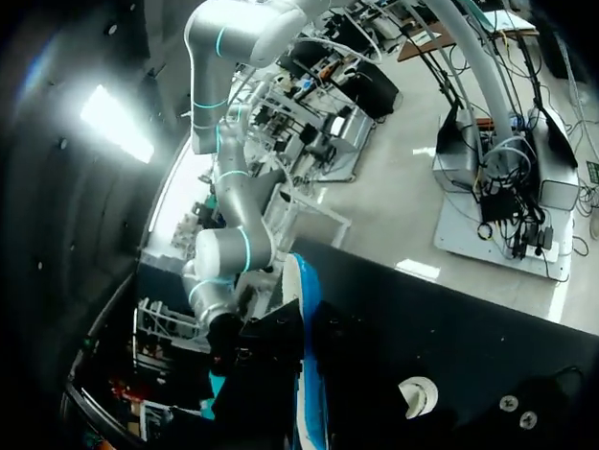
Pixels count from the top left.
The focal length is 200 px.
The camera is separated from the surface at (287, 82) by 12.4 feet.
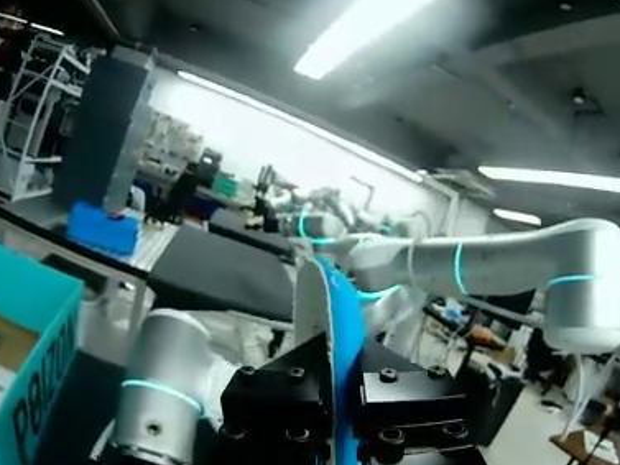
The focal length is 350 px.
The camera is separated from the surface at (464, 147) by 14.1 feet.
